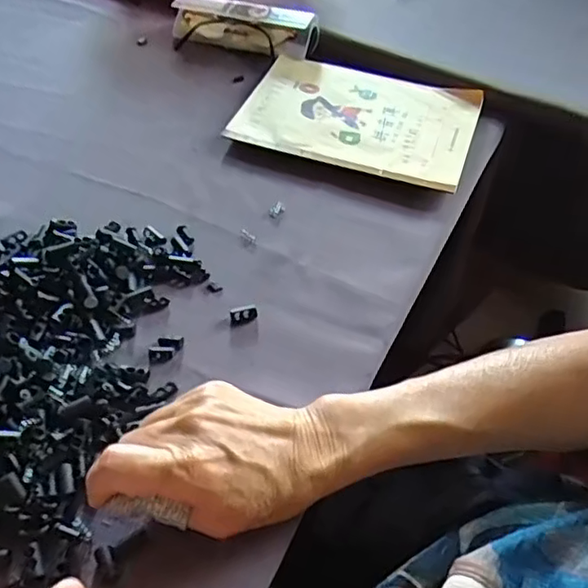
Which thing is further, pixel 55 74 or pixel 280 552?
pixel 55 74

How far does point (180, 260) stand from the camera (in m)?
0.442

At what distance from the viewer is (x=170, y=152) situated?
537 mm

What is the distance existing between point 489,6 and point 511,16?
3.6 cm

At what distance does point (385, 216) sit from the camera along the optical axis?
484 mm

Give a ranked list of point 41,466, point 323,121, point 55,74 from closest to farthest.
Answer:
point 41,466, point 323,121, point 55,74

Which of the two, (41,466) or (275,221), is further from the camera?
(275,221)

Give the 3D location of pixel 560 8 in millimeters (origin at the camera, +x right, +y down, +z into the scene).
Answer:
(345, -369, 746)

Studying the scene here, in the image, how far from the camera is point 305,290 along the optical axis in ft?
1.427

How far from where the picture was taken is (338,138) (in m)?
0.531

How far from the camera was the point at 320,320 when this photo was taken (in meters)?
0.420

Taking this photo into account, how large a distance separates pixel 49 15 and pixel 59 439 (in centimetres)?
54.5

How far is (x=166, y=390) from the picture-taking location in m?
0.376

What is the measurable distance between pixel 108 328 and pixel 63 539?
135 mm

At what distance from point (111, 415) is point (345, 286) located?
7.15 inches

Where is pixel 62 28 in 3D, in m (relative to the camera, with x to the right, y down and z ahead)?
(-0.254, -0.293, 0.675)

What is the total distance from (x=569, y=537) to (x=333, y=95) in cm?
43.2

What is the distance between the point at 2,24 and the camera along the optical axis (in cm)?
67.8

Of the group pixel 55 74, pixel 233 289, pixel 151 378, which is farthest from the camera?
pixel 55 74

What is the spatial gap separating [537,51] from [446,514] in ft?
2.191

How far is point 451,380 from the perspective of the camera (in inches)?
13.22

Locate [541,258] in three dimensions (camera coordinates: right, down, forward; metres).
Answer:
(0.295, -0.043, 0.692)

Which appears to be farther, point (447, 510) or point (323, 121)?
point (323, 121)
